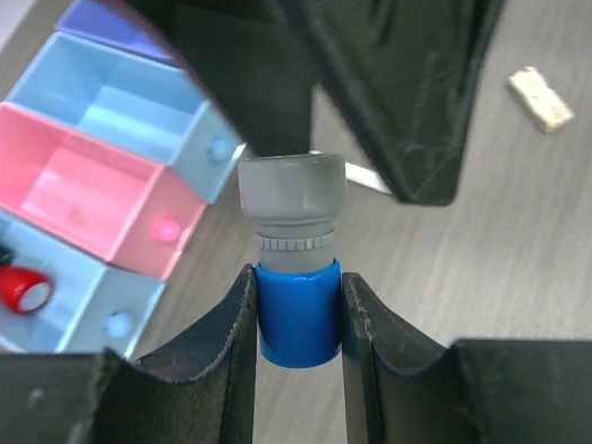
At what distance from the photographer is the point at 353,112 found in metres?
0.081

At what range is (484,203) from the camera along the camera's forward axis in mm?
328

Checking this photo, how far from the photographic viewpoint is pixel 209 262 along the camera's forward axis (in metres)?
0.357

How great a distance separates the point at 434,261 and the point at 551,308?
8.4cm

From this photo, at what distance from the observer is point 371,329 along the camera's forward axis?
94 mm

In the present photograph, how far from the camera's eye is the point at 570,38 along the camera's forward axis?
0.359 metres

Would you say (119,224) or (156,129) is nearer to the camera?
(119,224)

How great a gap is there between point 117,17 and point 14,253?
235 millimetres

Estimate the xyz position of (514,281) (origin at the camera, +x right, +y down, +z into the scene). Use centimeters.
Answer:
(15.5, 4.3, 30.5)

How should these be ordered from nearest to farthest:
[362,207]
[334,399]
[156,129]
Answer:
1. [334,399]
2. [362,207]
3. [156,129]

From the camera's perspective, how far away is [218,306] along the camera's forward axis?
4.36 inches

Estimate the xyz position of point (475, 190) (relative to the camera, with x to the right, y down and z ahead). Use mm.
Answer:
(138, -25, 332)

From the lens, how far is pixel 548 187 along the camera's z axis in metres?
0.322

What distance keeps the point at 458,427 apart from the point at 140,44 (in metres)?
0.484

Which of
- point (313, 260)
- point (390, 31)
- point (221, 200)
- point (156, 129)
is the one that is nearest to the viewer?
point (390, 31)

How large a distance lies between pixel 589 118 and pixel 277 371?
0.309m

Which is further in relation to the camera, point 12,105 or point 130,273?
point 12,105

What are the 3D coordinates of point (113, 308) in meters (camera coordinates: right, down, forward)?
(-0.126, 0.060, 0.308)

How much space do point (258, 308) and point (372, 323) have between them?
0.159ft

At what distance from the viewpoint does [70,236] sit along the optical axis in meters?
0.387

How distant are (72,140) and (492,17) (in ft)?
1.185

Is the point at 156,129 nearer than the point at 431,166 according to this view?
No

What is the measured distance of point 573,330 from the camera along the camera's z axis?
28.7 centimetres
